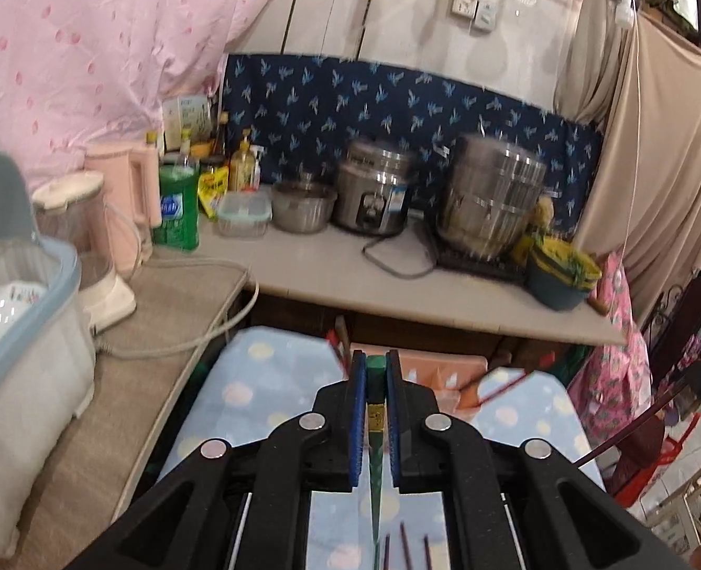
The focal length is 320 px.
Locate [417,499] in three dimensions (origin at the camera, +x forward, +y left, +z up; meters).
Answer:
(0.353, -0.083, -0.287)

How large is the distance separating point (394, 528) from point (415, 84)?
3.764 ft

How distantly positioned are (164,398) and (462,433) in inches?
16.12

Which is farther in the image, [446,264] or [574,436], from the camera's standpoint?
[446,264]

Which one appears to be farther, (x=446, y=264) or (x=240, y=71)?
(x=240, y=71)

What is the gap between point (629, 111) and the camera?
2.312ft

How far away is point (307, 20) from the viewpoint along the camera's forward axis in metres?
0.889

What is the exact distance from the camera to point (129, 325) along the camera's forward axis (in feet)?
1.430

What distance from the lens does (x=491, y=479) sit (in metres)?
0.052

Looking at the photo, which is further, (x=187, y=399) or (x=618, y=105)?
(x=618, y=105)

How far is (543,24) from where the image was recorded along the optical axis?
0.786 m

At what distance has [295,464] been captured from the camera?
0.061 m

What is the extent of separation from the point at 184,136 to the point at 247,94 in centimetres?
38.0

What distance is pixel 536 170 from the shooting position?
0.694m

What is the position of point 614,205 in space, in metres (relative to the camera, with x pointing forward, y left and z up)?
(0.885, -0.990, 0.294)

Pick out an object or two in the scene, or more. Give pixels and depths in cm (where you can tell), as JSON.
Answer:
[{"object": "pink kettle", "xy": [129, 197], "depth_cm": 48.1}, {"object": "white dish bin", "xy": [13, 354]}, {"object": "green chopstick", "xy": [375, 464]}, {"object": "counter", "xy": [322, 276], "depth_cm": 72.3}, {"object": "green bottle", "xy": [178, 207], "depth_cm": 61.8}, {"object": "rice cooker", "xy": [378, 194], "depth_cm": 85.1}]

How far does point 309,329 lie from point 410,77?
33.56 inches

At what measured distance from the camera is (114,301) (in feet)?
1.435
